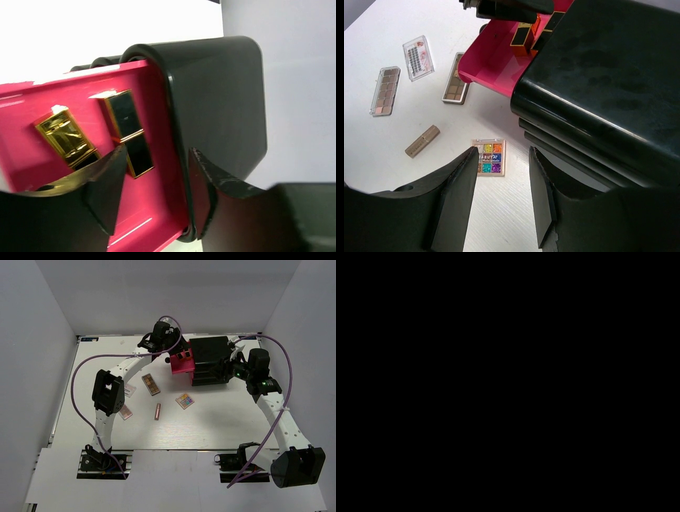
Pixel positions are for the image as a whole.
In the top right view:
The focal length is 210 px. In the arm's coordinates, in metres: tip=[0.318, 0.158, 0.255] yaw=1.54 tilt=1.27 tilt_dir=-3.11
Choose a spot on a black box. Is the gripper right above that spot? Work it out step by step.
Black box: pixel (606, 78)
Spot straight below the gripper: (534, 186)
Gap right in the picture ≈ 0.094 m
Gap up in the picture ≈ 0.086 m
Picture right, in the arm's axes = (cos(yaw), sin(yaw)) = (cos(1.54), sin(1.54)) = (0.031, 1.000)
Picture up, in the arm's axes = (-sin(yaw), cos(yaw)) = (-1.000, 0.031)
Move = gap right × picture right + gap up × picture up = 0.094 × (0.031, 1.000) + 0.086 × (-1.000, 0.031) = (-0.083, 0.097) m
Goal = tip + move = (0.318, 0.158) + (-0.083, 0.097) = (0.235, 0.255) m
Distance to move = √((-0.083)² + 0.097²) = 0.128 m
Lined up (within 0.02 m)? 0.128 ≥ 0.02, so no
